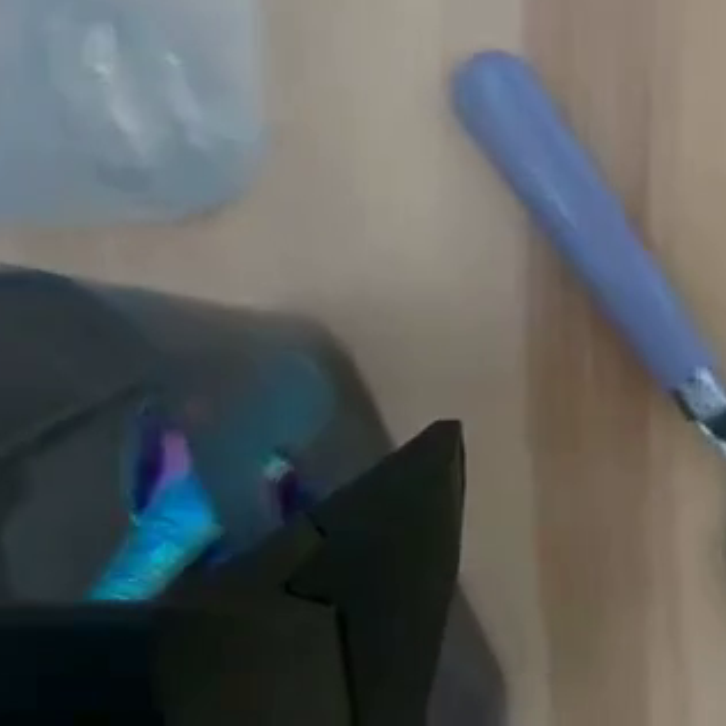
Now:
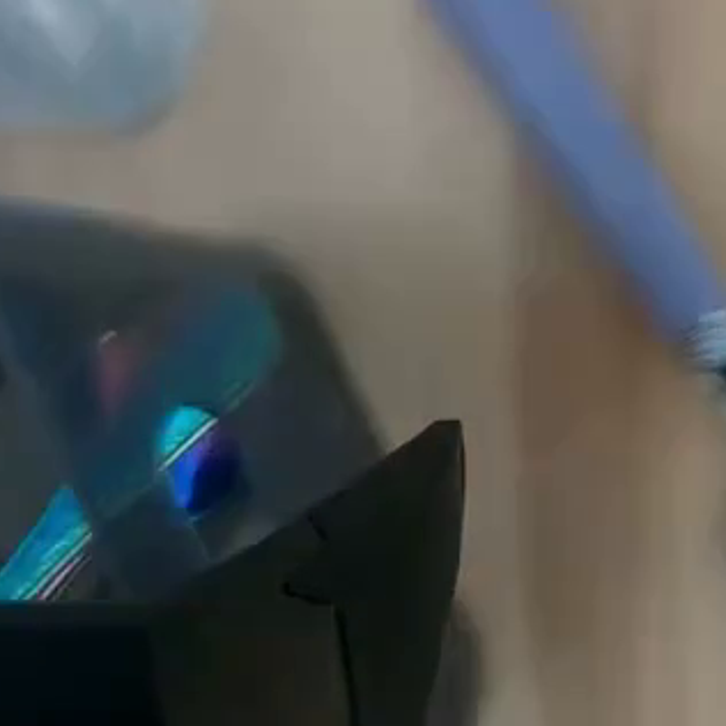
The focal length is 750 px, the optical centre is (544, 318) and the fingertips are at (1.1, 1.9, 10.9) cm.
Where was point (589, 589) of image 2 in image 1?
[598, 609]
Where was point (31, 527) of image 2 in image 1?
[105, 564]
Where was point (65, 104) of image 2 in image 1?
[141, 201]
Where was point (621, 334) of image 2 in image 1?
[621, 395]
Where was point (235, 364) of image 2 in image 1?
[289, 419]
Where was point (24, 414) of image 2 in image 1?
[100, 461]
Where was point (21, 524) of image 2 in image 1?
[96, 562]
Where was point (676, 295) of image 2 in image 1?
[666, 357]
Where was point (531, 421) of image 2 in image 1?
[544, 465]
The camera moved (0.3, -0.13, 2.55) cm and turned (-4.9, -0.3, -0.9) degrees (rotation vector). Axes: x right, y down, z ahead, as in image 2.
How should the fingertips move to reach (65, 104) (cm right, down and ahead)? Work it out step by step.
Match in image 1: (141, 201)
Lens distortion: small
Corrected for the turn = (141, 201) rotated by (4.9, 0.3, 0.9) degrees = (141, 128)
Disparity in x = 141 - 65 = 76 px
Pixels from centre = 141 - 544 = -403 px
Depth = (focal length × move right - pixels from centre × move ahead) / disparity = (750 × 0.3 - (-403) × 2.55) / 76 = (225 - (-1027.65)) / 76 = 1252.65 / 76 = 16.5 cm
Right of the camera = (x - centre x) × depth / focal length = (65 - 544) × 16.5 / 750 = -10.5 cm
Down from the camera = (y - centre y) × depth / focal length = (104 - 318) × 16.5 / 750 = -4.7 cm
Offset = (right, down, depth) - fingertips = (-10.5, -4.7, 16.5) - (1.1, 1.9, 10.9) = (-11.6, -6.6, 5.6) cm
If I closed now, would that point be between the fingertips? no
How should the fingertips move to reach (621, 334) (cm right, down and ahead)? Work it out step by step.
Match in image 1: (621, 395)
Lens distortion: small
Corrected for the turn = (621, 395) rotated by (4.9, 0.3, 0.9) degrees = (624, 332)
Disparity in x = 624 - 621 = 3 px, too small to triangulate
Estimated depth ≈ 15.4 cm
Right of the camera = (x - centre x) × depth / focal length = (621 - 544) × 15.4 / 750 = 1.6 cm
Down from the camera = (y - centre y) × depth / focal length = (334 - 318) × 15.4 / 750 = 0.3 cm
Offset = (right, down, depth) - fingertips = (1.6, 0.3, 15.4) - (1.1, 1.9, 10.9) = (0.5, -1.6, 4.5) cm
If I closed now, would that point be between the fingertips? no
